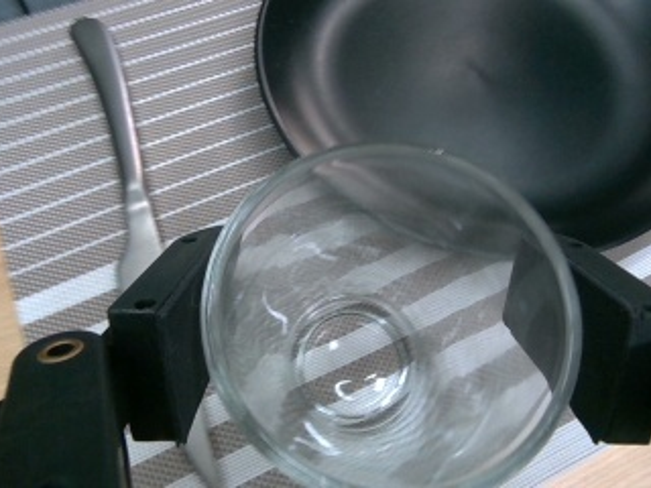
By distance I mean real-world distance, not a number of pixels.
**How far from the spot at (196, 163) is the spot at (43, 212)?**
0.069 metres

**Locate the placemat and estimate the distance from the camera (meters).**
(25, 123), 0.209 metres

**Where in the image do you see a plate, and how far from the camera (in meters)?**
(493, 92), 0.213 metres

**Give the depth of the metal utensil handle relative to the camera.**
0.204 metres

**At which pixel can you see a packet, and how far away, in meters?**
can't see any packet

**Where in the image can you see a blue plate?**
can't see any blue plate

